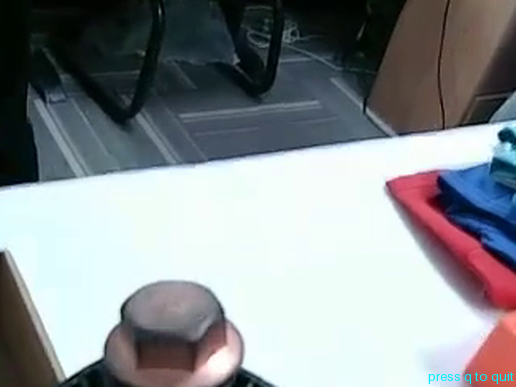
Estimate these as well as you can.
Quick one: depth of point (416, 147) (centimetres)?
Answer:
65 cm.
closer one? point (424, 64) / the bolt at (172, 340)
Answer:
The bolt at (172, 340).
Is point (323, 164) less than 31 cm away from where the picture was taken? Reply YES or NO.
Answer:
NO.
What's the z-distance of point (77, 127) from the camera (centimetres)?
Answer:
187 cm.
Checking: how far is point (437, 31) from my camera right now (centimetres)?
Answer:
203 cm.
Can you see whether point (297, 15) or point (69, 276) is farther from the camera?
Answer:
Point (297, 15).
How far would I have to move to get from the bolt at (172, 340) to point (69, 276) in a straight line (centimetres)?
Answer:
34 cm.
